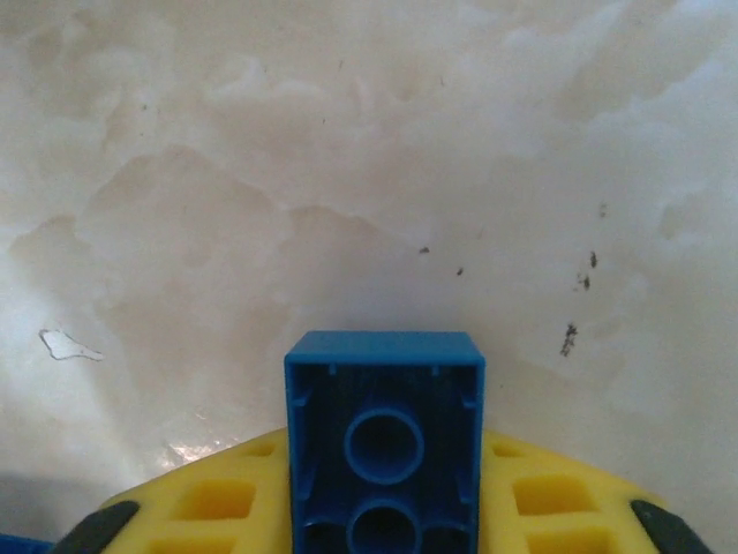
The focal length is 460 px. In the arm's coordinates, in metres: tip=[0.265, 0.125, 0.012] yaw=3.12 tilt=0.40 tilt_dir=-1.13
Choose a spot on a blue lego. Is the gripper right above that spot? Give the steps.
Blue lego: at (385, 406)
Spot straight below the gripper: (372, 453)
Gap right in the image: about 0.006 m
Gap up in the image: about 0.018 m
Image right, in the arm's axes = (cos(yaw), sin(yaw)) = (cos(3.12), sin(3.12)) = (-1.000, 0.022)
Image up, in the arm's axes = (-sin(yaw), cos(yaw)) = (-0.022, -1.000)
Move = gap right * image right + gap up * image up = 0.006 * (-1.000, 0.022) + 0.018 * (-0.022, -1.000) = (-0.006, -0.018) m
Goal = tip + move = (0.265, 0.125) + (-0.006, -0.018) = (0.259, 0.107) m
Distance to move = sqrt((-0.006)^2 + (-0.018)^2) = 0.019 m
Lined up (within 0.02 m)? 0.019 < 0.02, so yes
